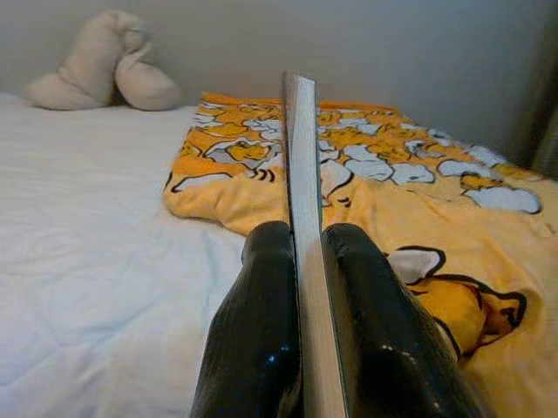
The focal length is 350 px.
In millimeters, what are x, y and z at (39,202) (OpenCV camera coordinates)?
(-369, -5, 540)

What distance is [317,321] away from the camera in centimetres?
7.6

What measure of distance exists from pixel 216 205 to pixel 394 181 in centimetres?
36.3

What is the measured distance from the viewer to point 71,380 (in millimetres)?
295

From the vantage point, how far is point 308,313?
0.078 m

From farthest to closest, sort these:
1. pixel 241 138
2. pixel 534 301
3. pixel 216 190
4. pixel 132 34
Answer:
1. pixel 132 34
2. pixel 241 138
3. pixel 216 190
4. pixel 534 301

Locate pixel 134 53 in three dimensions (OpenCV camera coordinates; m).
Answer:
(-0.472, -0.496, 1.144)

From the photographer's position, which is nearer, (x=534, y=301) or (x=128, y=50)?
(x=534, y=301)

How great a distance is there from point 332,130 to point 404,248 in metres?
0.699

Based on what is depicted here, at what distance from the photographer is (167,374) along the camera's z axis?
1.005 ft

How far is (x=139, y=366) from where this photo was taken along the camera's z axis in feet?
1.012

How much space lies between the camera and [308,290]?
0.082 meters

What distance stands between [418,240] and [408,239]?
0.011m

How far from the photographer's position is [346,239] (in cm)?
8.4

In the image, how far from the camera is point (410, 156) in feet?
2.744

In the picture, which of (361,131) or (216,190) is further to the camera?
(361,131)

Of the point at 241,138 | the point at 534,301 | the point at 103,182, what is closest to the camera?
the point at 534,301

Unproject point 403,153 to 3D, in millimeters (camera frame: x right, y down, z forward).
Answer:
(299, -126, 853)

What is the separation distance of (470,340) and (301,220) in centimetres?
28.6

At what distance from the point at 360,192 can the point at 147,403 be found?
0.348 m

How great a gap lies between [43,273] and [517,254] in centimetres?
47.9

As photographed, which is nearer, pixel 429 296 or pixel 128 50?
pixel 429 296

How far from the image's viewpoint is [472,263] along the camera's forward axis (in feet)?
1.072
